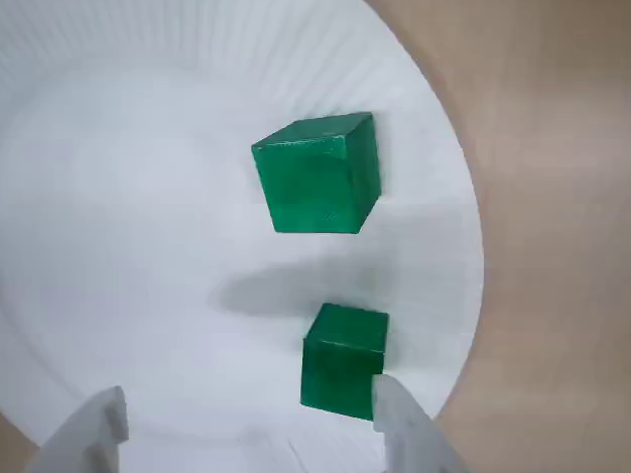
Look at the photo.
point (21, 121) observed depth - 11.1 cm
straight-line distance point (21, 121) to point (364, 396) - 14.1 cm
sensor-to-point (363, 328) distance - 10.7 cm
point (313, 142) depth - 7.7 cm
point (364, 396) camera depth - 10.2 cm
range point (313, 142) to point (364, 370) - 6.5 cm
